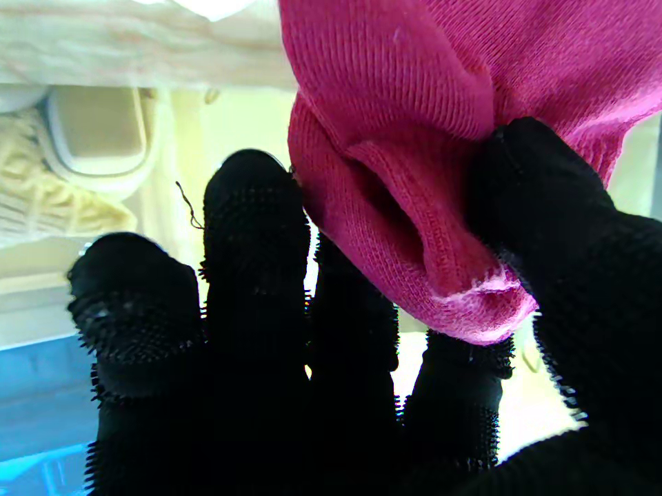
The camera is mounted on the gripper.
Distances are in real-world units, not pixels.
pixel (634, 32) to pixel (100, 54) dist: 422 millimeters
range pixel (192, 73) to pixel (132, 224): 211 millimeters
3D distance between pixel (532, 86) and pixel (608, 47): 20 millimeters
